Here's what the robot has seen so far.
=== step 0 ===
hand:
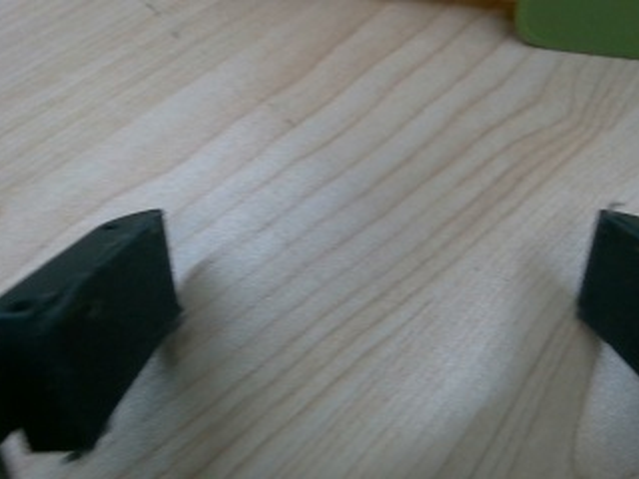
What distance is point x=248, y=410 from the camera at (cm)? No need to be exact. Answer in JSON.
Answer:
{"result_cm": 9}
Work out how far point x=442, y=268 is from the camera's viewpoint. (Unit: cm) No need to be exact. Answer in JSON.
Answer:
{"result_cm": 10}
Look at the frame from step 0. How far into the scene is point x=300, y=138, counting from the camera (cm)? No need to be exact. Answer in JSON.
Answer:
{"result_cm": 11}
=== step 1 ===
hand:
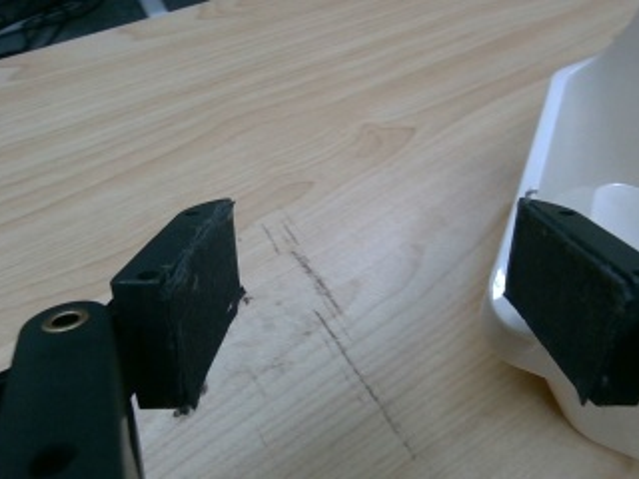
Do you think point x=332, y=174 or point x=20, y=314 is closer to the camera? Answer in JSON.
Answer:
{"result": "point x=20, y=314"}
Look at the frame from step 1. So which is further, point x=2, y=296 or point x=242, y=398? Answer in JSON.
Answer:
{"result": "point x=2, y=296"}
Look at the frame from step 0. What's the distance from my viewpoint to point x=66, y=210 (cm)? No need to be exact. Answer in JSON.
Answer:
{"result_cm": 11}
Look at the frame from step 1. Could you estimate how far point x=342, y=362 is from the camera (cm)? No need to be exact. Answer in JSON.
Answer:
{"result_cm": 16}
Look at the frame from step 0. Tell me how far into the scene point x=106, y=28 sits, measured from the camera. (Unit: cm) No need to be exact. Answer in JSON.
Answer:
{"result_cm": 13}
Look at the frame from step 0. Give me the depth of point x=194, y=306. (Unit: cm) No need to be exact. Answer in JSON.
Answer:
{"result_cm": 10}
